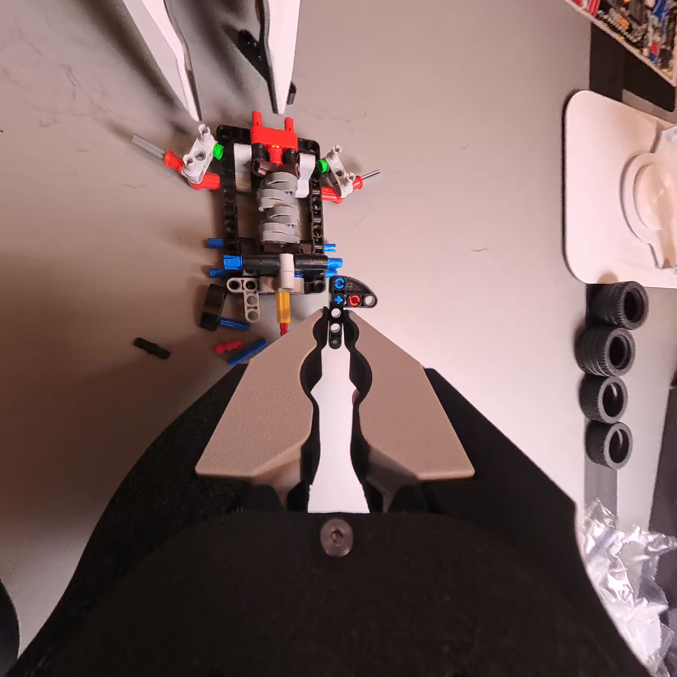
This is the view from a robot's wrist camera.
Input: How far is the spot at (449, 118) from where the picture was taken? In centimetres, please. A rough figure will do.
Output: 21
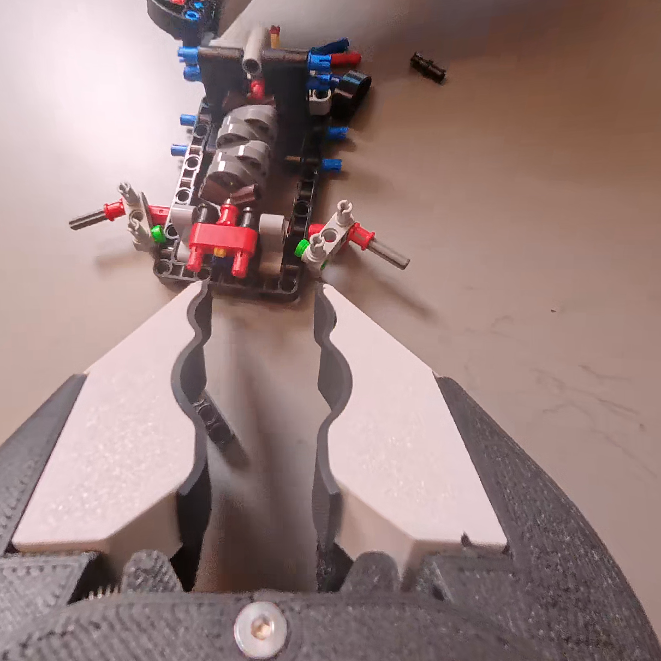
Input: How far is the spot at (264, 579) from where the picture was taken? In centimetres, please. A rough figure will do.
Output: 14
